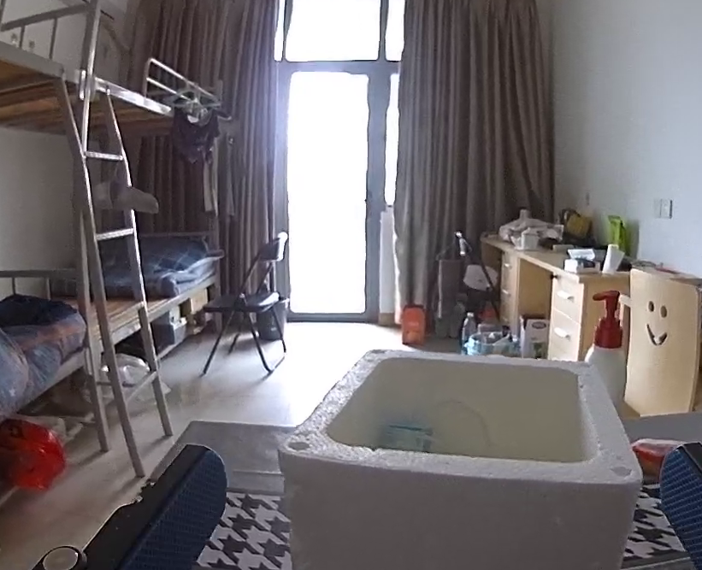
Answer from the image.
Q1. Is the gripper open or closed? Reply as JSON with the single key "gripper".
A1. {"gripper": "open"}

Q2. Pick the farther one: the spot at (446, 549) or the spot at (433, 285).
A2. The spot at (433, 285)

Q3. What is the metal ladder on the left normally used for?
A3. It is used for climbing up to the top bunk.

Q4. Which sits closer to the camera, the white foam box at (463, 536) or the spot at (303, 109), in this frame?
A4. The white foam box at (463, 536)

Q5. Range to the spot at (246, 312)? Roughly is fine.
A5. 311 centimetres

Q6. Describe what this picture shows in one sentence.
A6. A gripper's two dark blue fingers are on either side of a white foam box in a dorm-like room with metal bunk beds, desks, folding chairs and a bright glass door between curtains.

